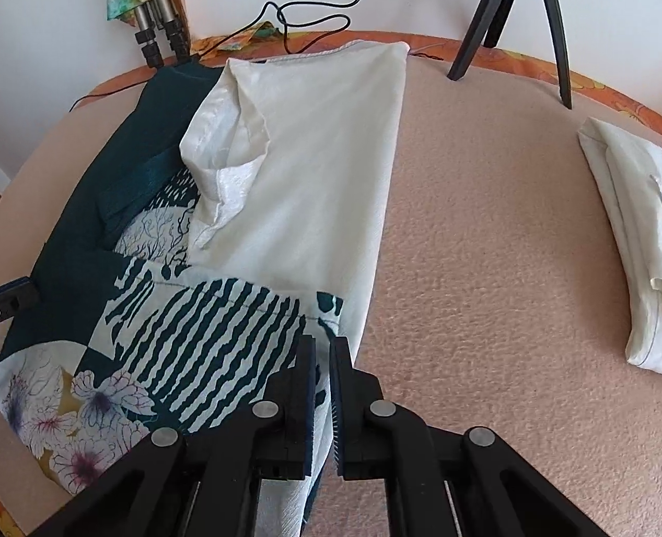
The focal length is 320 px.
> Tell me the distance from the viewpoint to the point at (393, 439). Use millimeters. Tell me briefly.
The point at (393, 439) is at a depth of 70 millimeters.
> Of the two, the point at (374, 284) and the point at (275, 110), which one is farther back? Use a full sentence.
Of the point at (374, 284) and the point at (275, 110), the one sitting further away is the point at (275, 110).
> Say how far the point at (253, 95) is from the point at (154, 406). Use millimeters. Use a full sentence.
Measured point to point, the point at (253, 95) and the point at (154, 406) are 240 millimeters apart.
